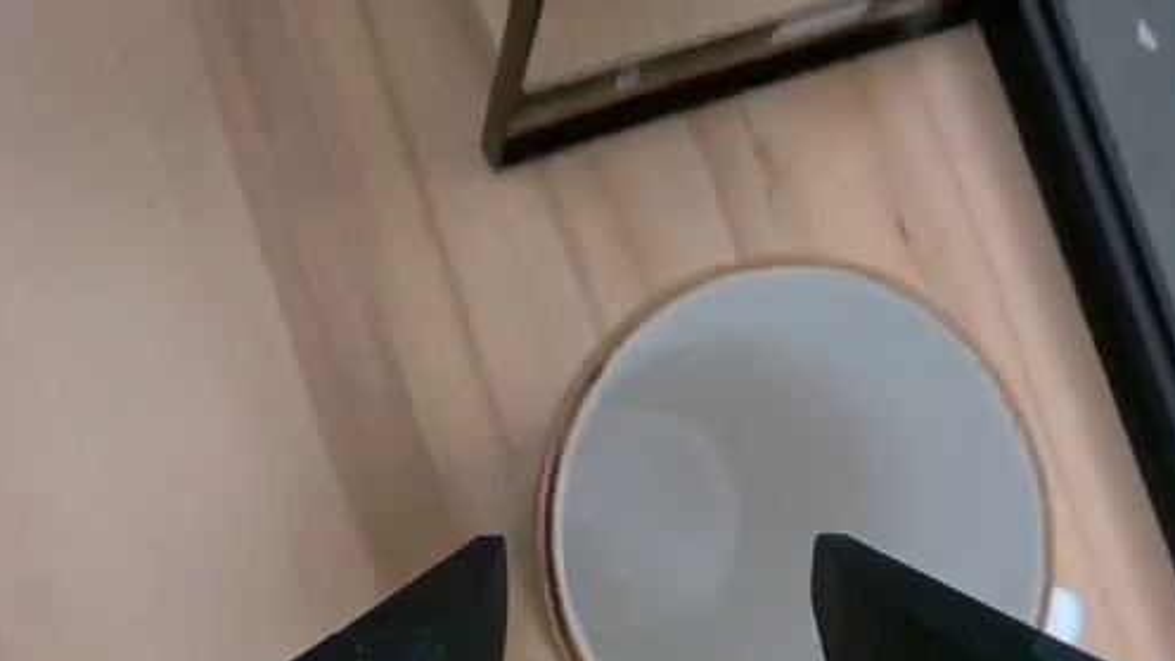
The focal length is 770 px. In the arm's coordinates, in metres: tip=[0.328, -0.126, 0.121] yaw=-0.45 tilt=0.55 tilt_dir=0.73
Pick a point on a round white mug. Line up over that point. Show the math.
Round white mug: pixel (787, 413)
Where the gripper would land: (532, 552)
Offset right in the picture ≈ 0.026 m
Offset up in the picture ≈ 0.025 m
Picture right, in the arm's axes = (cos(yaw), sin(yaw)) = (cos(-0.45), sin(-0.45)) = (0.900, -0.435)
Picture up, in the arm's axes = (-sin(yaw), cos(yaw)) = (0.435, 0.900)
Move = offset right × picture right + offset up × picture up = 0.026 × (0.900, -0.435) + 0.025 × (0.435, 0.900) = (0.034, 0.011) m
New position = tip + move = (0.328, -0.126) + (0.034, 0.011) = (0.362, -0.115) m
Distance to move = √(0.034² + 0.011²) = 0.036 m
Lined up already (within 0.02 m)? 0.036 ≥ 0.02, so no
